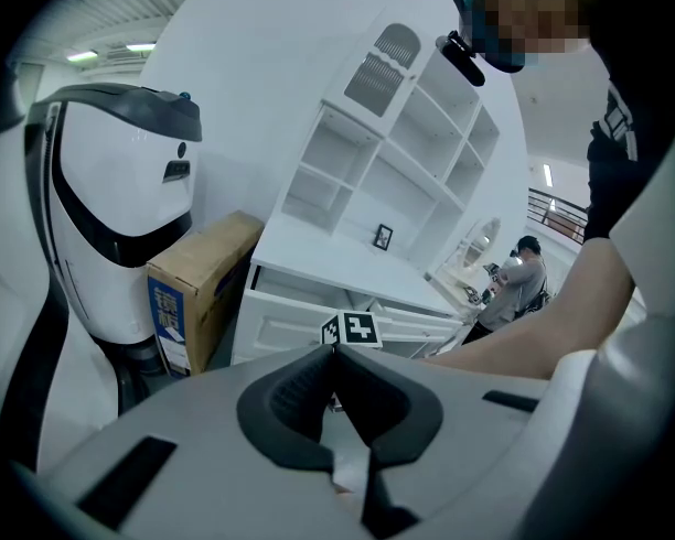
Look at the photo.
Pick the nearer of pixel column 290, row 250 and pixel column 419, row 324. pixel column 290, row 250
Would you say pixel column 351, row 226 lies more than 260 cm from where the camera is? no
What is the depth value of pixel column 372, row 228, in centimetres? 112.9
